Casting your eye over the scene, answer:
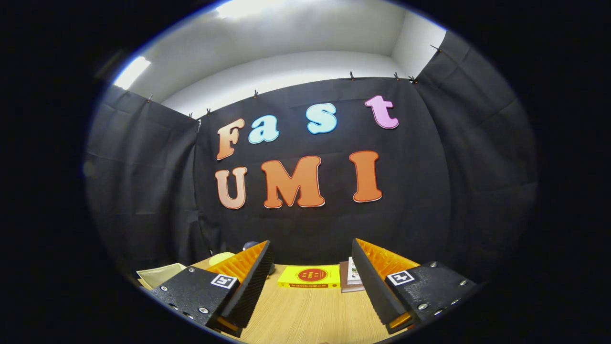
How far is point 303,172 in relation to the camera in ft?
2.793

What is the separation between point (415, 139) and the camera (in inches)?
28.95

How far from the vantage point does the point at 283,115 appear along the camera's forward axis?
3.047 feet

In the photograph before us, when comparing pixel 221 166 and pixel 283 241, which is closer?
pixel 283 241

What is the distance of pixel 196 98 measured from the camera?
126.9 centimetres

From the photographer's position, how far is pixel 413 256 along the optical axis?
2.129 feet

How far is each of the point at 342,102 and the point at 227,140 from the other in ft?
2.797

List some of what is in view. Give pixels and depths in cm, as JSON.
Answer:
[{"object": "flat yellow book", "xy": [310, 277], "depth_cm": 51.6}]

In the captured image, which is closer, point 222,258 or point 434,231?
point 222,258

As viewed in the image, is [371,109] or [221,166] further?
[221,166]

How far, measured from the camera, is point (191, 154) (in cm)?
105.4

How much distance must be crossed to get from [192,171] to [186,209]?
356 mm

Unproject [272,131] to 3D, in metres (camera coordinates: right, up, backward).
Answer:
(-0.244, 0.337, -0.932)

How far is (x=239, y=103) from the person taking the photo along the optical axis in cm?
104.5

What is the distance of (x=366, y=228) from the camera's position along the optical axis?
74.7 centimetres

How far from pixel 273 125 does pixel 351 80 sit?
655 mm

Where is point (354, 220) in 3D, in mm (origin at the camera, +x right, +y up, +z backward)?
(226, -249, -767)

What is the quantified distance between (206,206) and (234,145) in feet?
1.886
